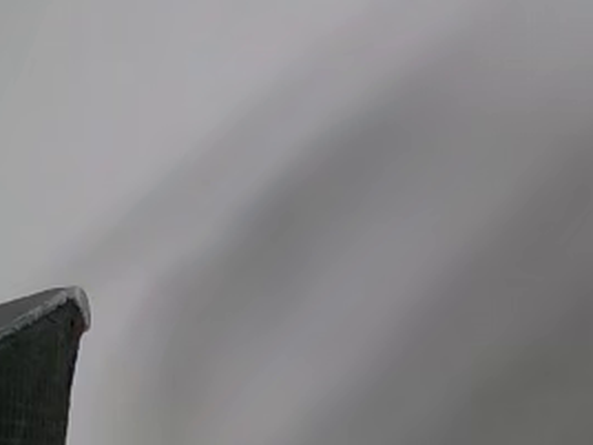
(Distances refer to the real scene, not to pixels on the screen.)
distance from the spot at pixel (191, 330) to the spot at pixel (288, 326) is roughly 0.016 metres
The spot at pixel (571, 180) and the spot at pixel (262, 257) sit about 0.050 metres from each other.
The spot at pixel (288, 326) sits 0.135 metres from the camera.
In the depth comparison of the spot at pixel (324, 426) and the spot at pixel (290, 162), the closer one is the spot at pixel (324, 426).
Measured from the camera, the spot at pixel (191, 330) is 0.138 metres away.
Relative to the camera, the spot at pixel (571, 180) sits at a depth of 0.135 metres.
